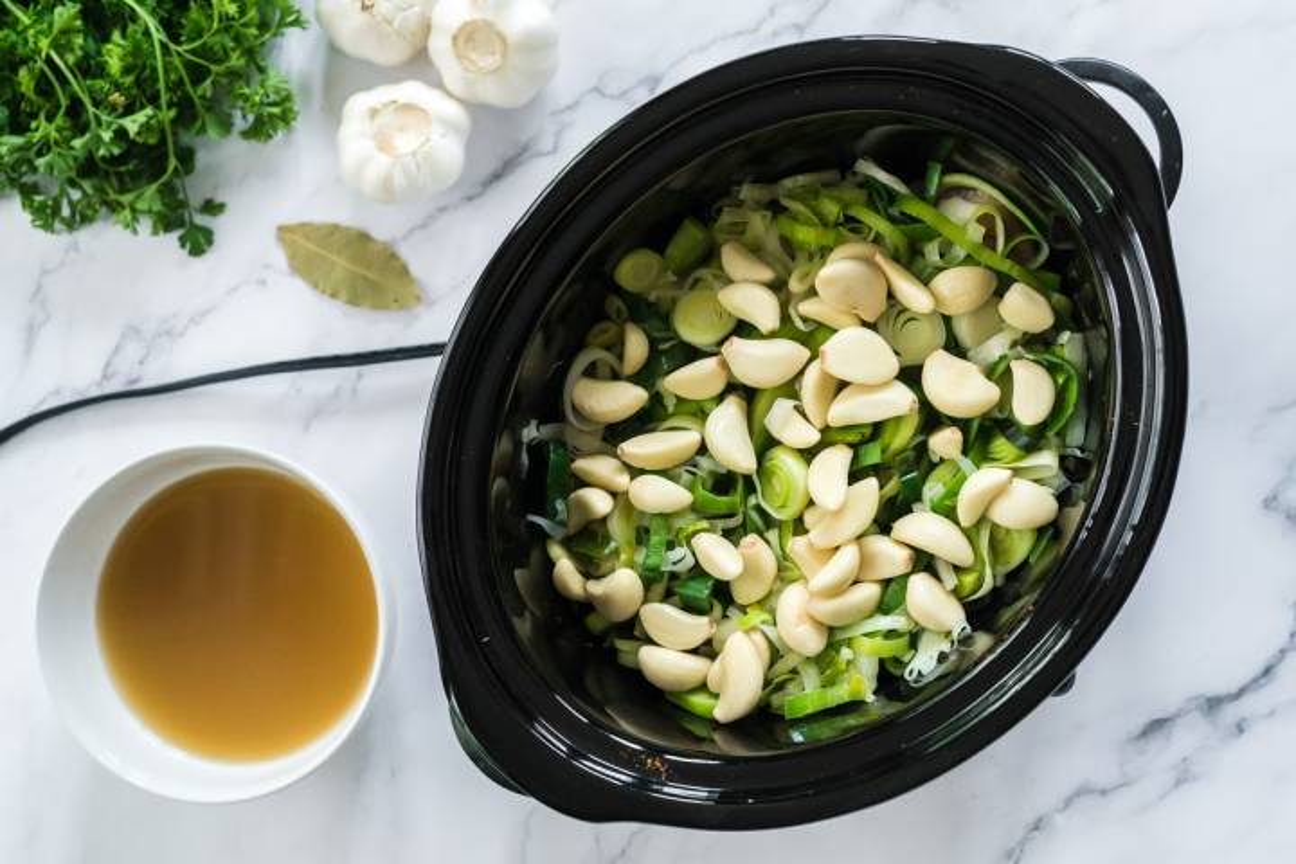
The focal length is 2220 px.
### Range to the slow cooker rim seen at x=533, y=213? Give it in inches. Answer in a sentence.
The slow cooker rim seen at x=533, y=213 appears at a camera distance of 31.2 in.

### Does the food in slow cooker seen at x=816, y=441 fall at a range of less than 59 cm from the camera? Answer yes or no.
No.

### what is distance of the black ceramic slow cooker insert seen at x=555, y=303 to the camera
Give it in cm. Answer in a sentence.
From the lens, the black ceramic slow cooker insert seen at x=555, y=303 is about 81.5 cm away.

